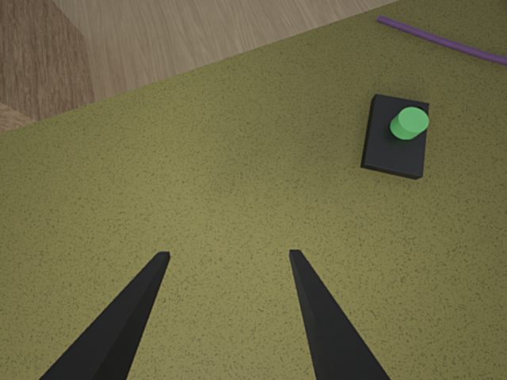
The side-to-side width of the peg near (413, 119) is 24mm.
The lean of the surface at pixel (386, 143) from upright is 90°.
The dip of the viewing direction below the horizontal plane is 75°.
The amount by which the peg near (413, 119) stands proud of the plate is 12mm.
